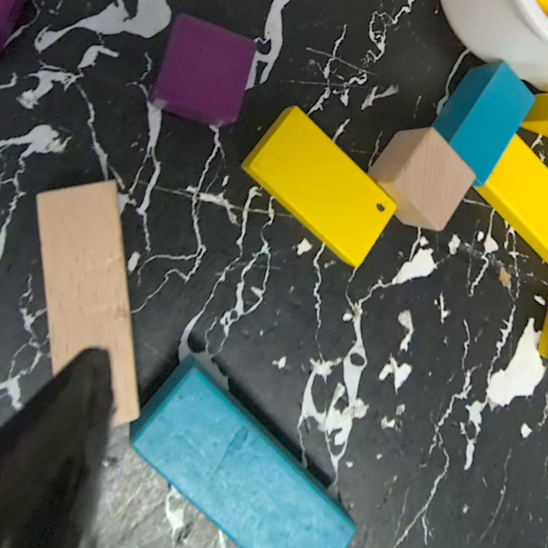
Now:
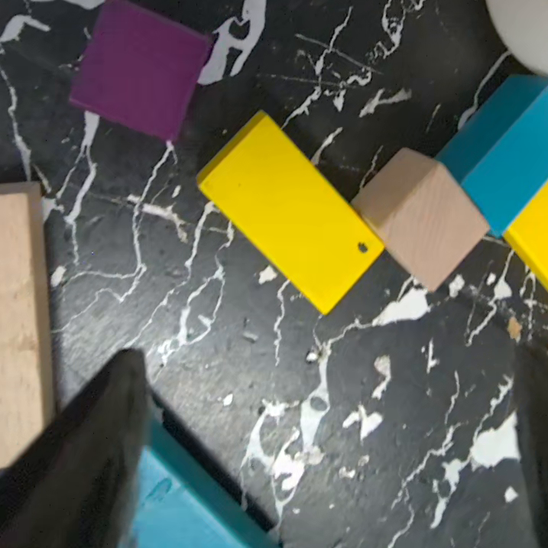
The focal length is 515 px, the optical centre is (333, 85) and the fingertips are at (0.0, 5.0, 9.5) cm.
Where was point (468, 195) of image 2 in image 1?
[457, 152]
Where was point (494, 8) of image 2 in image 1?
[451, 17]
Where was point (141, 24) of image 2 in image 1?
[205, 32]
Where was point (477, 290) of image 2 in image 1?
[471, 247]
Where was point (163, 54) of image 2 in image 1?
[223, 55]
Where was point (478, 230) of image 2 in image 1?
[467, 180]
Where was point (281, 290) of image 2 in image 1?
[316, 258]
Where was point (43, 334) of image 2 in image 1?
[129, 309]
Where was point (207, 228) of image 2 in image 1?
[252, 210]
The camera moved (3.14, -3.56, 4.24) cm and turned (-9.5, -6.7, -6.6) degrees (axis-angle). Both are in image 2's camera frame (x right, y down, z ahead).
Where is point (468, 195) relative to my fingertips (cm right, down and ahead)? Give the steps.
Same point in image 1: (457, 152)
Lens distortion: small
Without the rotation = (457, 152) rotated by (9.5, 6.7, 6.6) degrees = (517, 85)
Disparity in y = 85 - 195 = -110 px
Pixels from centre = 85 - 85 = 0 px
Depth = (focal length * move down - pixels from centre * move ahead) / disparity = (515 * (-3.56) - 0 * 4.24) / (-110) = (-1833.4 - 0) / (-110) = -1833.4 / (-110) = 16.7 cm
Right of the camera ~ 4.4 cm
Down from the camera ~ 3.3 cm
From the fingertips = (right, down, depth) - fingertips = (4.4, 3.3, 16.7) - (0.0, 5.0, 9.5) = (4.4, -1.7, 7.2) cm
Is that point where the fingertips would close? no
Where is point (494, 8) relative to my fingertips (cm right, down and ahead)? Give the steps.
Same point in image 1: (451, 17)
Lens distortion: small
Without the rotation = (451, 17) rotated by (9.5, 6.7, 6.6) degrees = (535, -58)
Disparity in y = -58 - 8 = -66 px
Pixels from centre = -58 - 85 = -143 px
Depth = (focal length * move down - pixels from centre * move ahead) / disparity = (515 * (-3.56) - (-143) * 4.24) / (-66) = (-1833.4 - (-606.32)) / (-66) = -1227.08 / (-66) = 18.6 cm
Right of the camera ~ 5.8 cm
Down from the camera ~ -2.6 cm
From the fingertips = (right, down, depth) - fingertips = (5.8, -2.6, 18.6) - (0.0, 5.0, 9.5) = (5.8, -7.6, 9.1) cm
Is that point where the fingertips would close? no
